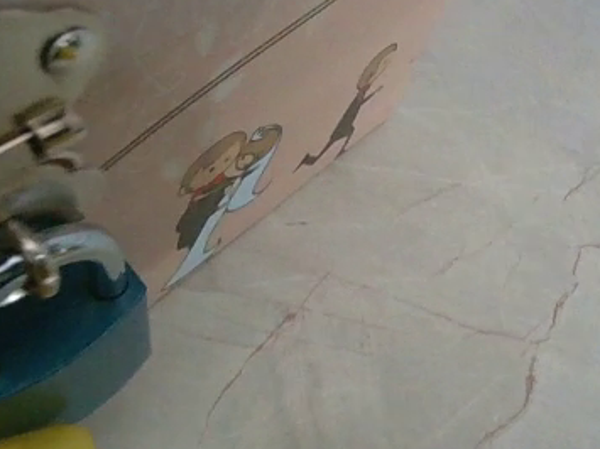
- The spot at <124, 402> is how far from the camera? (Unit: cm) Roughly is fine.
- 12 cm
- The hanging padlock at pixel <48, 345> is how far from the camera? (Unit: cm) Roughly is fine.
- 8 cm
- The spot at <178, 134> is how far from the camera? (Unit: cm) Roughly is fine.
- 9 cm
- The spot at <305, 88> is how far from the camera? (Unit: cm) Roughly is fine.
- 11 cm
- The spot at <349, 169> is how far from the camera? (Unit: cm) Roughly is fine.
- 16 cm
- The spot at <144, 242> is how far from the camera? (Unit: cm) Roughly is fine.
- 11 cm
